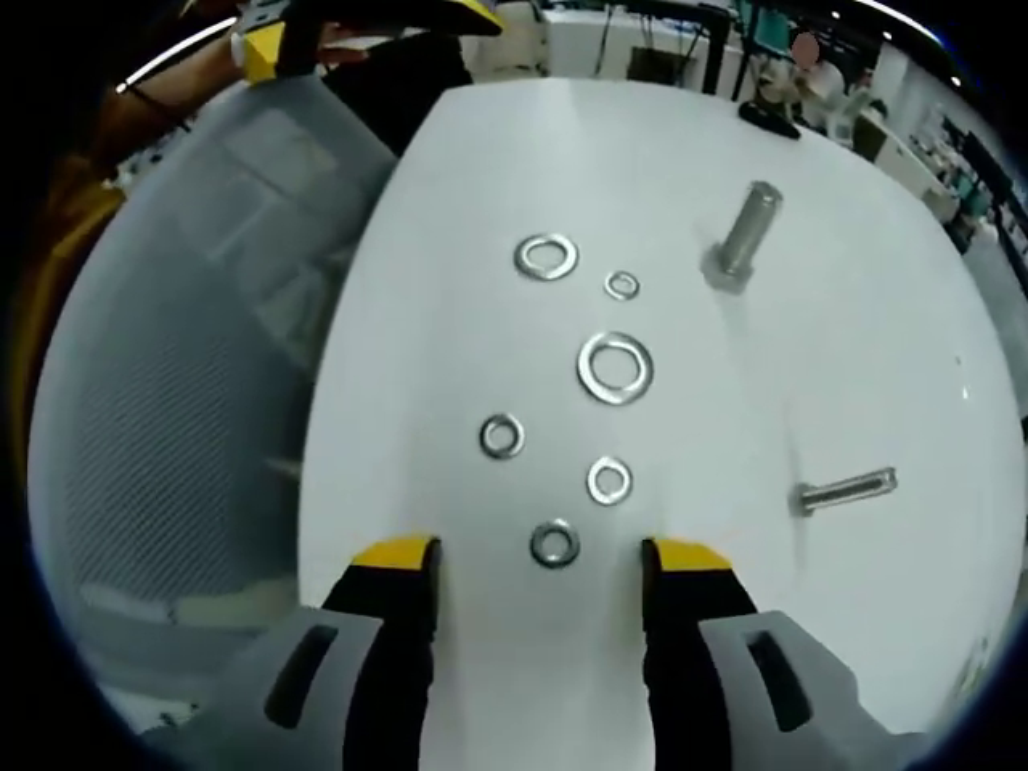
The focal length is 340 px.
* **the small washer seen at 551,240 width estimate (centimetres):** 3.5
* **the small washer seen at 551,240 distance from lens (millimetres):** 183
